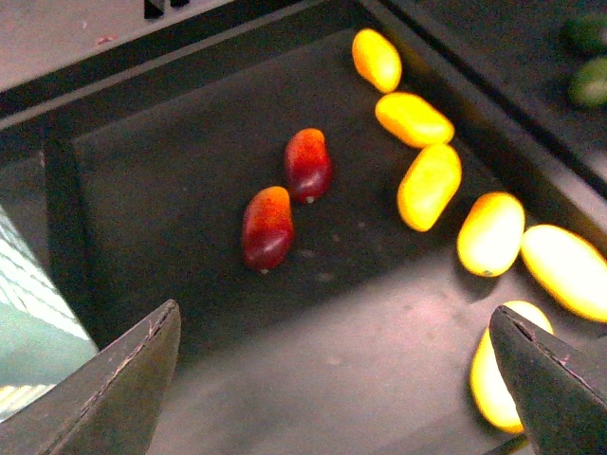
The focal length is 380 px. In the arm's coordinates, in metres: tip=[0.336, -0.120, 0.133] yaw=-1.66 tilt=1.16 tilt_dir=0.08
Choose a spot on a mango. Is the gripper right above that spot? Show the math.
Mango: at (267, 227)
Spot straight below the gripper: (431, 440)
Error right in the image ~ -0.150 m
Error up in the image ~ 0.231 m
Image right, in the arm's axes = (cos(yaw), sin(yaw)) = (cos(-1.66), sin(-1.66)) = (-0.089, -0.996)
Image up, in the arm's axes = (-sin(yaw), cos(yaw)) = (0.996, -0.089)
Move = error right * image right + error up * image up = -0.150 * (-0.089, -0.996) + 0.231 * (0.996, -0.089) = (0.243, 0.129) m
Goal = tip + move = (0.336, -0.120) + (0.243, 0.129) = (0.579, 0.009) m
Length of the move = sqrt(0.243**2 + 0.129**2) = 0.275 m
Lined up (within 0.02 m)? 0.275 >= 0.02, so no
